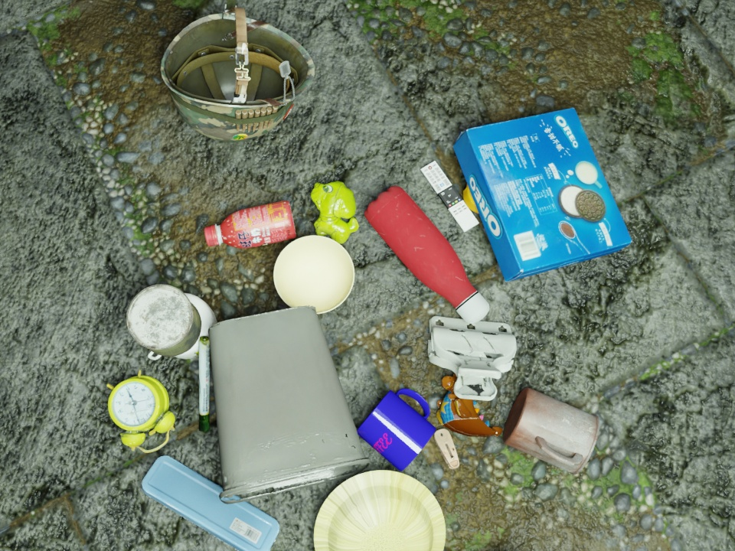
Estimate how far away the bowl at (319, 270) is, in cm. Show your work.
Edge pixels: (273, 274), (355, 274)
True span parallel to the image plane ≈ 12.4 cm
Apparent span = 355 − 273 = 82 px
Focal length ≈ 700 px
Distance from the camera = focal length × true span ÷ apparent span = 700 × 12.4 ÷ 82 = 105.9 cm
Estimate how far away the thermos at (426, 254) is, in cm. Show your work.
Edge pixels: (378, 195), (482, 319)
True span parallel to the image plane ≈ 24.4 cm
Apparent span = √((482 − 378)² + (319 − 195)²) = 162 px
Distance from the camera = focal length × true span ÷ apparent span = 700 × 24.4 ÷ 162 = 105.4 cm
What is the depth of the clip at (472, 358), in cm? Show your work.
Edge pixels: (428, 350), (517, 350)
True span parallel to the image plane ≈ 12.9 cm
Apparent span = 517 − 428 = 89 px
Distance from the camera = focal length × true span ÷ apparent span = 700 × 12.9 ÷ 89 = 101.5 cm
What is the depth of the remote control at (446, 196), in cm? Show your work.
Edge pixels: (427, 164), (472, 228)
True span parallel to the image plane ≈ 12.4 cm
Apparent span = √((472 − 427)² + (228 − 164)²) = 78 px
Distance from the camera = focal length × true span ÷ apparent span = 700 × 12.4 ÷ 78 = 111.3 cm
